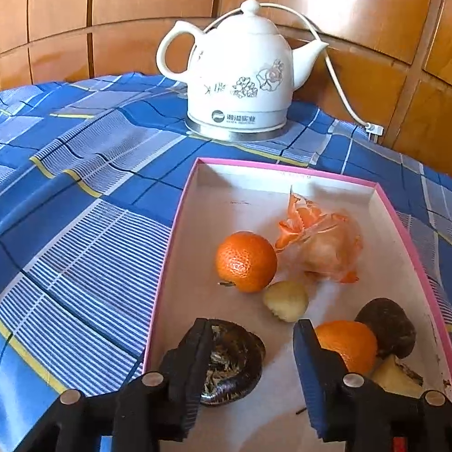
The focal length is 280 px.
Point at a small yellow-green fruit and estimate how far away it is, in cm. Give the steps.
Position in the image: (286, 301)
Opposite edges: (263, 301), (308, 301)
Span in pixels = 308 − 263 = 45 px
Real span ≈ 2.9 cm
Distance from the camera = focal length × real span ÷ span in pixels = 280 × 2.9 ÷ 45 = 18.0 cm
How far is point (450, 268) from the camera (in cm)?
24.9
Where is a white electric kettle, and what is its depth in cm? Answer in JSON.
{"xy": [242, 77], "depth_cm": 28.6}
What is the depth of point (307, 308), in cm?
17.6
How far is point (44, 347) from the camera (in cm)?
13.8
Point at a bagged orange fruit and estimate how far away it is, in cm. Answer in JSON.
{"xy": [322, 245], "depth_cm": 17.5}
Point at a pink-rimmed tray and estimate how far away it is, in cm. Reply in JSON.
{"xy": [180, 218], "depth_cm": 19.8}
